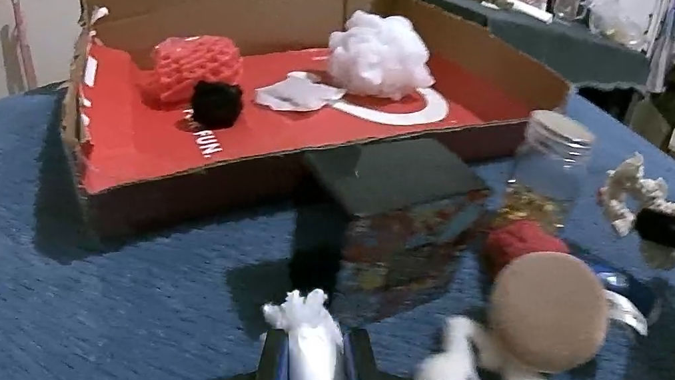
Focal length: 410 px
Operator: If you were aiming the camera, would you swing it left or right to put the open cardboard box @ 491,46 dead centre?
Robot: Right.
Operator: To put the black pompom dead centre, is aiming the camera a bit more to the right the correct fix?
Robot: No.
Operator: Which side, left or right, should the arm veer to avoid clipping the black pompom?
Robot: Right.
